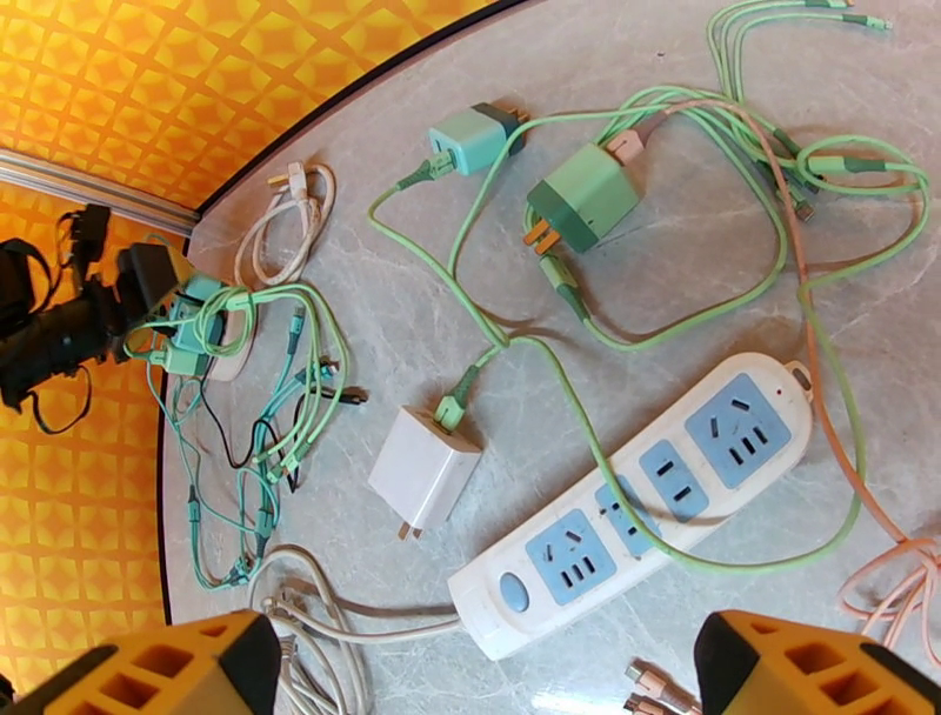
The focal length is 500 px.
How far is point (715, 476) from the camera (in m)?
0.176
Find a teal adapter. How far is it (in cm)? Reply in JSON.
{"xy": [475, 132], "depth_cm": 26.7}
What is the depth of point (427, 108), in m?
0.347
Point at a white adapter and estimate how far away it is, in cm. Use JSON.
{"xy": [426, 462], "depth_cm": 25.9}
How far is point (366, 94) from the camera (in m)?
0.405
